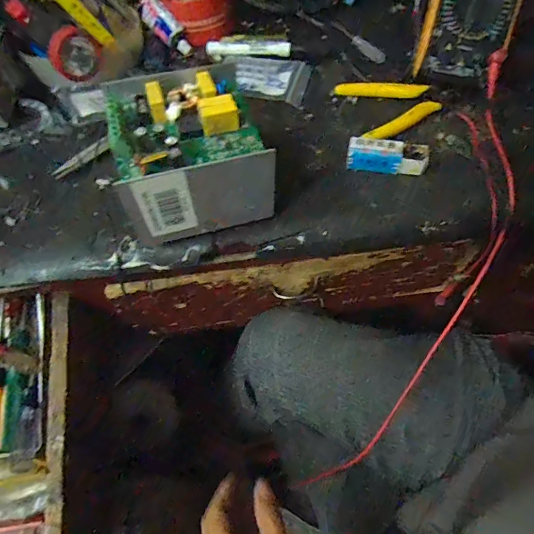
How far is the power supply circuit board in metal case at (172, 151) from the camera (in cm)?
31.7
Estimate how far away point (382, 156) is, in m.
0.344
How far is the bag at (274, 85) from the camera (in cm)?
42.7
